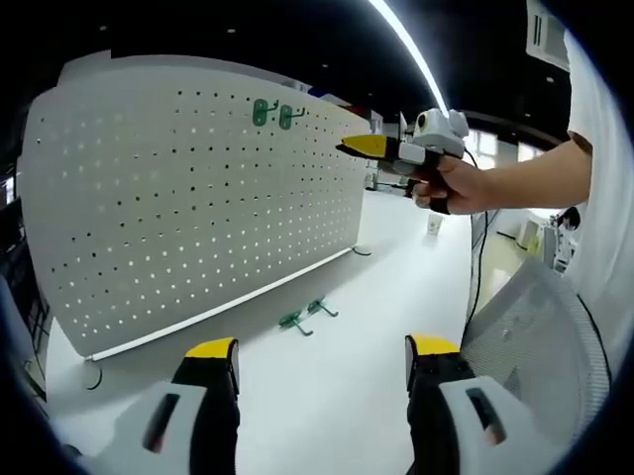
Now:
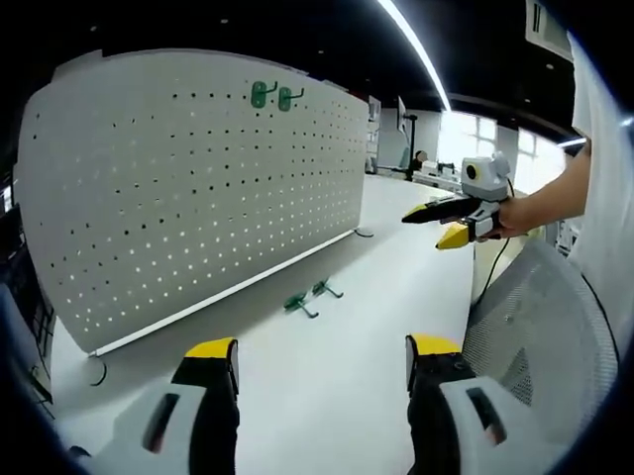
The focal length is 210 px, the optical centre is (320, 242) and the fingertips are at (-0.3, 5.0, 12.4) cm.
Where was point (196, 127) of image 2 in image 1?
[197, 143]
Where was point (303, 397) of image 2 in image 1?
[296, 412]
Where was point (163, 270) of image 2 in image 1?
[162, 283]
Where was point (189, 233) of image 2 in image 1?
[188, 247]
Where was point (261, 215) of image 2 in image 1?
[259, 232]
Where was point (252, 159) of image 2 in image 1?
[252, 177]
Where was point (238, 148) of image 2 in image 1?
[238, 166]
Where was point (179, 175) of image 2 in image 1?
[180, 190]
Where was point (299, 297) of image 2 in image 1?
[294, 315]
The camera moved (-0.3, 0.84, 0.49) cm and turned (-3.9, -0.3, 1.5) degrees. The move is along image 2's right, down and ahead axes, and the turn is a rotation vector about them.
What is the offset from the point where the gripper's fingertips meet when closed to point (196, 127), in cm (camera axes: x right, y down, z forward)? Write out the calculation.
Match in image 1: (197, 143)
Lens distortion: too large to triangulate
Estimated depth ≈ 20.0 cm
Right of the camera ≈ -15.5 cm
Down from the camera ≈ -14.5 cm
Offset = (right, down, depth) − fingertips = (-15.5, -14.5, 20.0) − (-0.3, 5.0, 12.4) = (-15.2, -19.5, 7.6) cm
Between the fingers? no
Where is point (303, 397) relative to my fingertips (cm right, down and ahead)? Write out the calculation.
Match in image 1: (296, 412)
Lens distortion: too large to triangulate
Estimated depth ≈ 18.0 cm
Right of the camera ≈ -1.8 cm
Down from the camera ≈ 16.7 cm
Offset = (right, down, depth) − fingertips = (-1.8, 16.7, 18.0) − (-0.3, 5.0, 12.4) = (-1.5, 11.7, 5.6) cm
Between the fingers? no
